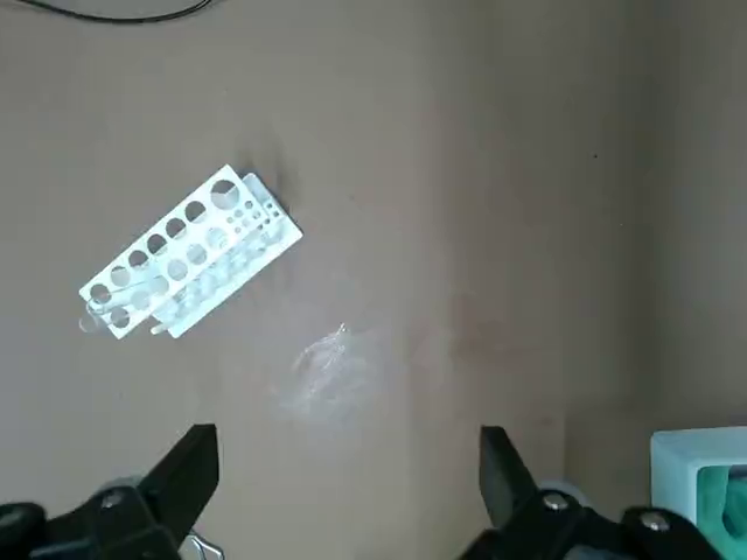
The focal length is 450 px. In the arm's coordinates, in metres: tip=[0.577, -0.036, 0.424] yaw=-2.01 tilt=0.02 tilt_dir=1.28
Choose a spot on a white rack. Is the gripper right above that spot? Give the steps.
White rack: pixel (186, 256)
Going straight down, the gripper lands at: (382, 282)
Error right in the picture ≈ -0.208 m
Error up in the picture ≈ 0.041 m
Picture right, in the arm's axes = (cos(yaw), sin(yaw)) = (cos(-2.01), sin(-2.01)) = (-0.425, -0.905)
Picture up, in the arm's axes = (-sin(yaw), cos(yaw)) = (0.905, -0.425)
Move = error right · picture right + error up · picture up = -0.208 · (-0.425, -0.905) + 0.041 · (0.905, -0.425) = (0.126, 0.171) m
Goal = tip + move = (0.577, -0.036) + (0.126, 0.171) = (0.703, 0.135) m
Distance to move = √(0.126² + 0.171²) = 0.212 m
Lined up (within 0.02 m)? 0.212 ≥ 0.02, so no
